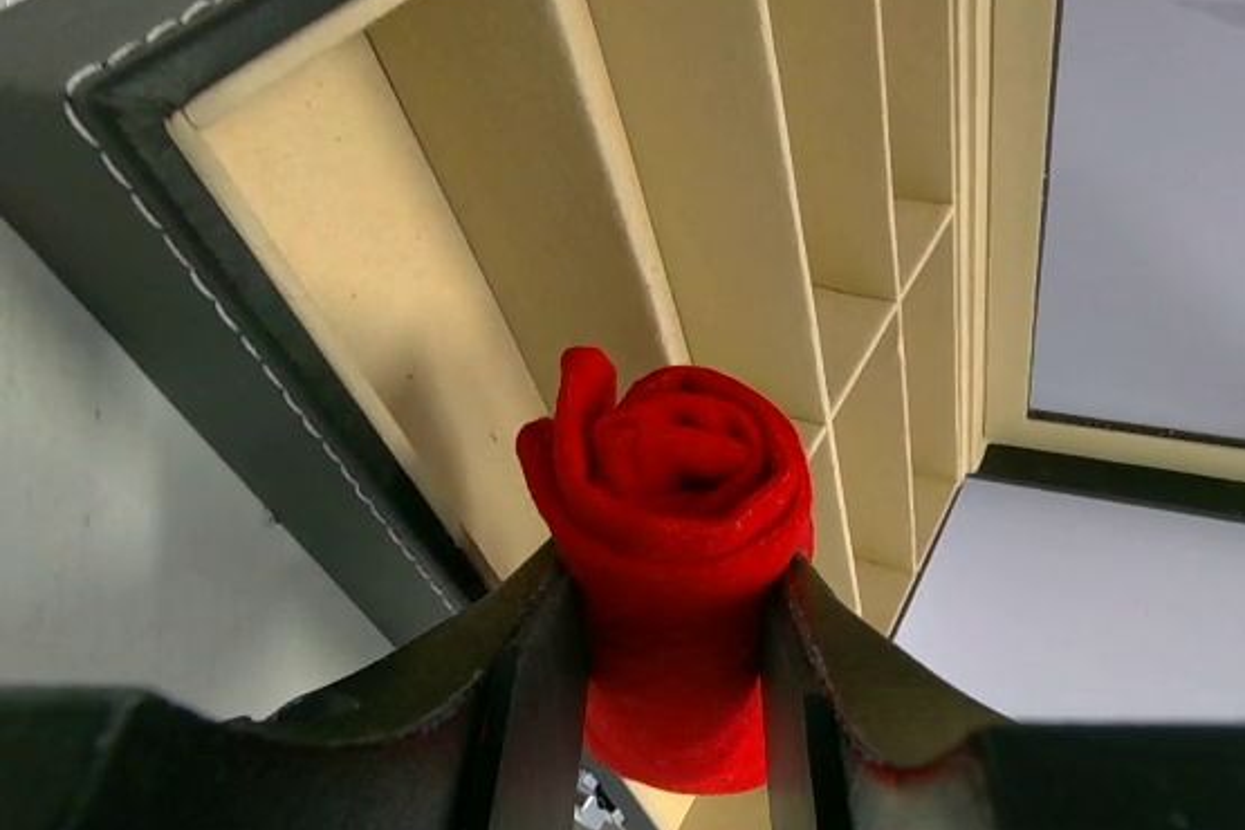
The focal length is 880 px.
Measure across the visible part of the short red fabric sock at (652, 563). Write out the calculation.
Actual size ≈ 6.9 cm
Opposite edges: (616, 769), (688, 367)
Size in pixels = √((688 - 616)² + (769 - 367)²) = 408 px
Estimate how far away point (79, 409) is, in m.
0.129
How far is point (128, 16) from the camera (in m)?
0.094
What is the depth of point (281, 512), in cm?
15.5
